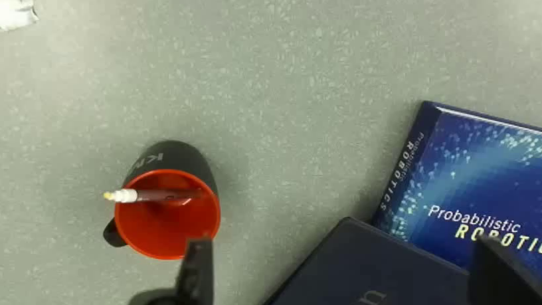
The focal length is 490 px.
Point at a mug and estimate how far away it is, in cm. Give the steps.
Position in the image: (153, 226)
Edges: (150, 256), (193, 148)
Size in the image = √((193 − 150)² + (256 − 148)²) = 116 px
True size ≈ 10.5 cm
Distance = focal length × true size / size in the image = 490 × 10.5 / 116 = 44.4 cm
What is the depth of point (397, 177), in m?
0.494
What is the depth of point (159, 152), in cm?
42.6
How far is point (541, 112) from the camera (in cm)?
48.4
